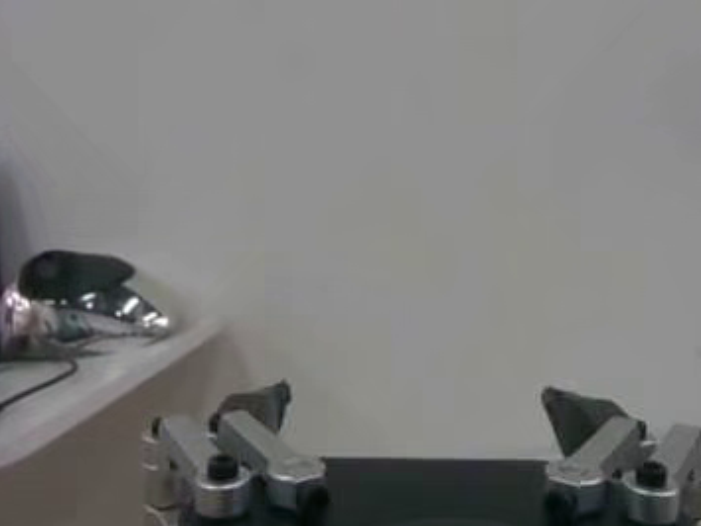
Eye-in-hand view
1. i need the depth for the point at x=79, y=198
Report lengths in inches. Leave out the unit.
31.6
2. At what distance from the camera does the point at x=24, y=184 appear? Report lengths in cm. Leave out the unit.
81.8
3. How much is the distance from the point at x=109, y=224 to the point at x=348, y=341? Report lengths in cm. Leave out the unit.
32.1
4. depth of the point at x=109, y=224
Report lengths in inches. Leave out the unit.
31.4
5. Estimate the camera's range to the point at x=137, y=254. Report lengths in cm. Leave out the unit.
79.6
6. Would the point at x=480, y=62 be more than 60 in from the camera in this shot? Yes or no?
no
